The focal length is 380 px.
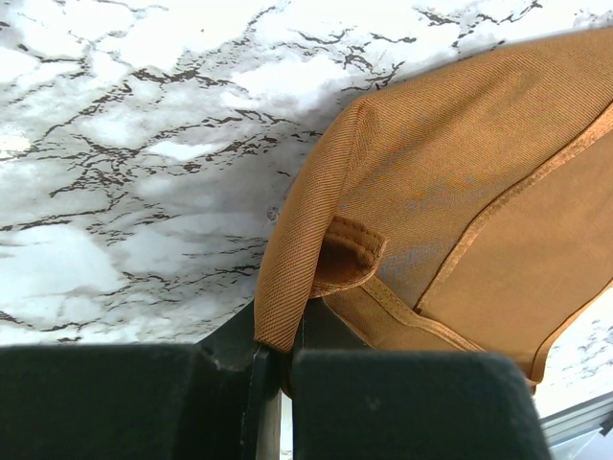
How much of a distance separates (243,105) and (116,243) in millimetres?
59

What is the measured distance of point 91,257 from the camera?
11.8 centimetres

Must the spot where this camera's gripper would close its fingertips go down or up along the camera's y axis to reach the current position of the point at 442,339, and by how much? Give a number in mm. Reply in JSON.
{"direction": "down", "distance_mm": 44}

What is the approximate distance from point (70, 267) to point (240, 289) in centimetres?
5.9

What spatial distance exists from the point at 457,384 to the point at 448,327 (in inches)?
8.14

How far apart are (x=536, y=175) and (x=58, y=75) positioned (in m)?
0.19

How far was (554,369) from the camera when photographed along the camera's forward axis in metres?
0.34

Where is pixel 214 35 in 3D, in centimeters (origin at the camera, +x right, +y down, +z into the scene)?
(-2.5, -5.2, 9.8)

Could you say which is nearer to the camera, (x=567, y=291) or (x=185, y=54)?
(x=185, y=54)

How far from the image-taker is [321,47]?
0.11 m

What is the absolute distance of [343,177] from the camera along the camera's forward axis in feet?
0.38

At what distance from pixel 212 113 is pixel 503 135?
0.12 meters

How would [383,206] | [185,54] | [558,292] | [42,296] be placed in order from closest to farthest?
[185,54]
[42,296]
[383,206]
[558,292]

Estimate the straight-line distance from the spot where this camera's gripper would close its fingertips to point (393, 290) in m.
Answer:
0.06

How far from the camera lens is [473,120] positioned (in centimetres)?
14.2

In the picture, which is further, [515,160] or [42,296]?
[515,160]

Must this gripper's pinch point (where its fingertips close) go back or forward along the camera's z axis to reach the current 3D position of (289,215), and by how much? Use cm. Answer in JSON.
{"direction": "back", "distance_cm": 4.3}

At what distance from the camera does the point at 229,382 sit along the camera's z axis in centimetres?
4.6

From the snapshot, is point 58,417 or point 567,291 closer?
point 58,417

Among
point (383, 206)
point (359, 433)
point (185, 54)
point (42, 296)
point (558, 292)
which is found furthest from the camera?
point (558, 292)

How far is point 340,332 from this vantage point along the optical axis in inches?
3.44

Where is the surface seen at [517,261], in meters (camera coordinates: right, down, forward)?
(0.117, 0.015, 0.209)

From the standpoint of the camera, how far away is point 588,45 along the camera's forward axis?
0.459ft

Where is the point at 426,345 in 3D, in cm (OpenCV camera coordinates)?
(6.8, 6.4, 21.6)

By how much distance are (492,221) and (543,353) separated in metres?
0.16

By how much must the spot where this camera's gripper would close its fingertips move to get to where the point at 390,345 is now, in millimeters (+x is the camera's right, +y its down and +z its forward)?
(51, 42, 55)

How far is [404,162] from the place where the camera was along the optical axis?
0.14 metres
